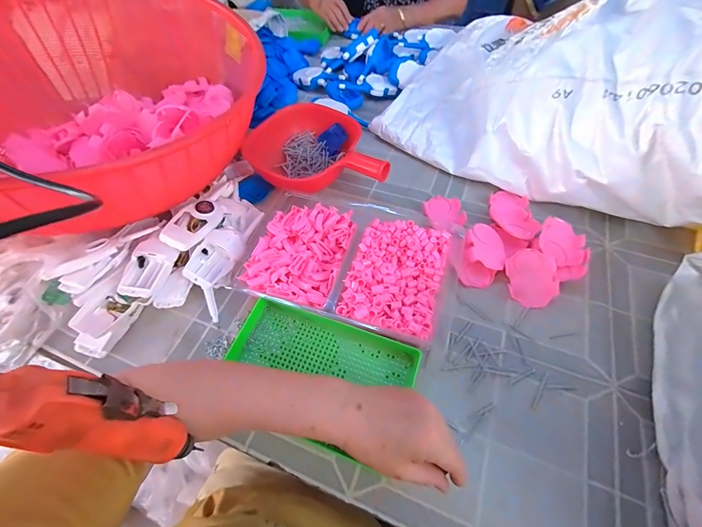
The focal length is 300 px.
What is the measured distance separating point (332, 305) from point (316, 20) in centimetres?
104.6

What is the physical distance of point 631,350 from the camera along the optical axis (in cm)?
42.2

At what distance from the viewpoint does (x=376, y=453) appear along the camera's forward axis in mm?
259

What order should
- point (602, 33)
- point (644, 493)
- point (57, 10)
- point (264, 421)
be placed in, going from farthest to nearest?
point (57, 10), point (602, 33), point (644, 493), point (264, 421)

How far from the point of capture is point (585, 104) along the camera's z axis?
454 mm

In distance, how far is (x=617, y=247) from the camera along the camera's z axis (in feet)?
1.672

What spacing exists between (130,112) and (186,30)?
10.04 inches

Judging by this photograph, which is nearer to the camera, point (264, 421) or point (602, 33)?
point (264, 421)

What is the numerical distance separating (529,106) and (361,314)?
0.439 m

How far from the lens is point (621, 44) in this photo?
426 mm

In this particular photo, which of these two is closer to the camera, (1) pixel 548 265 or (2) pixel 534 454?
(2) pixel 534 454

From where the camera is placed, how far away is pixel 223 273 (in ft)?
1.611

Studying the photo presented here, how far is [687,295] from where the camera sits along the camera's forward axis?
41.9cm

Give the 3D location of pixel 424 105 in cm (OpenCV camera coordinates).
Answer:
(15.9, -33.9, 65.0)

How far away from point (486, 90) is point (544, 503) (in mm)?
627

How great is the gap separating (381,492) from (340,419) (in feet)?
0.485

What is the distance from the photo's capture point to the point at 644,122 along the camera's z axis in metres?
0.399

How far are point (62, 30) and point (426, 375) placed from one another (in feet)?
3.425

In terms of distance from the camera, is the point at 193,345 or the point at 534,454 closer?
the point at 534,454

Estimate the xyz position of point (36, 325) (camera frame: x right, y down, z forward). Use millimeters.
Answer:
(-478, 94, 457)

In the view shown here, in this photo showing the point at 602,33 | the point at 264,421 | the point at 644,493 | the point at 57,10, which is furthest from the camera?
the point at 57,10

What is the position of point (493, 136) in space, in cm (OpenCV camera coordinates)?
(25.5, -22.9, 54.3)

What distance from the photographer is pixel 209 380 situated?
12.08 inches
